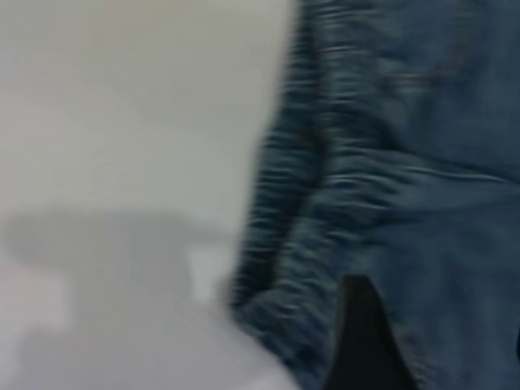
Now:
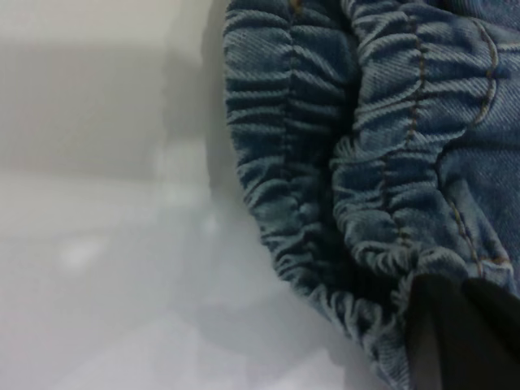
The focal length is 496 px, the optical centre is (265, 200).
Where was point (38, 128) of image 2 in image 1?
[169, 198]
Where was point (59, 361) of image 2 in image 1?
[162, 317]
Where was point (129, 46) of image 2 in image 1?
[215, 163]
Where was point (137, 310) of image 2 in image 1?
[203, 297]
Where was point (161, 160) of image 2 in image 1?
[224, 219]
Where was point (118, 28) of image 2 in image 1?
[210, 155]
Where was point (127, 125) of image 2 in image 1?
[209, 200]
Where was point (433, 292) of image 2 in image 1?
on the gripper
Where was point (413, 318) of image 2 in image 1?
on the gripper
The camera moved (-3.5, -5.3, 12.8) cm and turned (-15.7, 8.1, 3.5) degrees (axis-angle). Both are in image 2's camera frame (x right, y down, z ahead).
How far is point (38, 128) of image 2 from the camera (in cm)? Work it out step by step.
In image 1: (169, 198)
Lens distortion: small
Corrected for the turn = (169, 198) rotated by (15.7, -8.1, -3.5) degrees = (84, 64)
Shift in y = 64 − 128 = -64 px
Pixels from centre = 64 − 200 = -136 px
Depth = (focal length × move down − pixels from centre × move ahead) ÷ shift = (496 × (-5.3) − (-136) × 12.8) ÷ (-64) = (-2628.8 − (-1740.8)) ÷ (-64) = -888 ÷ (-64) = 13.9 cm
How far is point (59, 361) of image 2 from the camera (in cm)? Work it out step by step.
In image 1: (162, 317)
Lens distortion: small
Corrected for the turn = (162, 317) rotated by (15.7, -8.1, -3.5) degrees = (93, 189)
Shift in y = 189 − 361 = -172 px
Pixels from centre = 189 − 200 = -11 px
Depth = (focal length × move down − pixels from centre × move ahead) ÷ shift = (496 × (-5.3) − (-11) × 12.8) ÷ (-172) = (-2628.8 − (-140.8)) ÷ (-172) = -2488 ÷ (-172) = 14.5 cm
